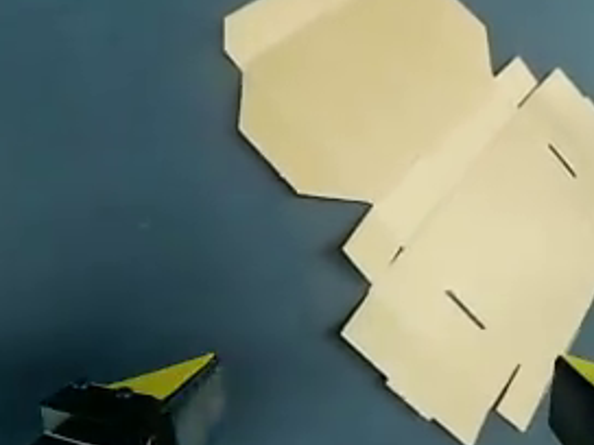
Give the depth of pixel (507, 9) relative to the camera.
(1) 224 mm (2) 115 mm (3) 59 mm (4) 434 mm
4
What's the distance from my viewpoint to pixel (466, 116)?
(1) 178 mm (2) 375 mm
2
Tell me the distance from the viewpoint to pixel (245, 53).
(1) 332 mm (2) 99 mm (3) 54 mm (4) 181 mm
1
What depth does the camera see pixel (507, 131) at?
(1) 649 mm (2) 385 mm
2
Quick sanity check: pixel (167, 51) more than 200 mm out from the camera?
(1) Yes (2) No
1
